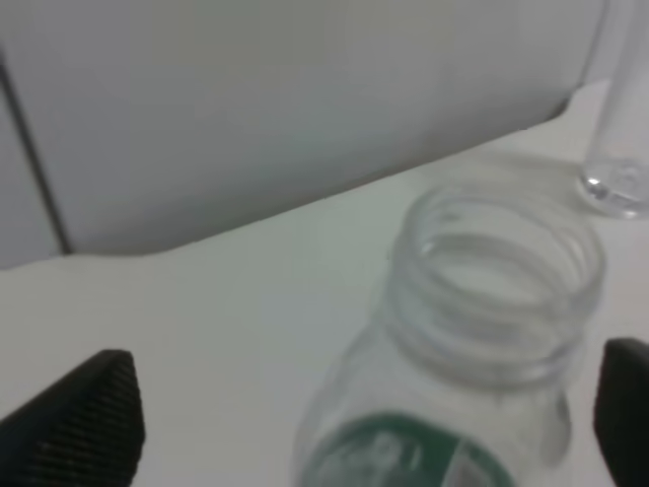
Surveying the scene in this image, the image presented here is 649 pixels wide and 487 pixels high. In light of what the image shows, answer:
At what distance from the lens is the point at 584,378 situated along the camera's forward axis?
0.292 meters

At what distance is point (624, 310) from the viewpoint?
0.333 meters
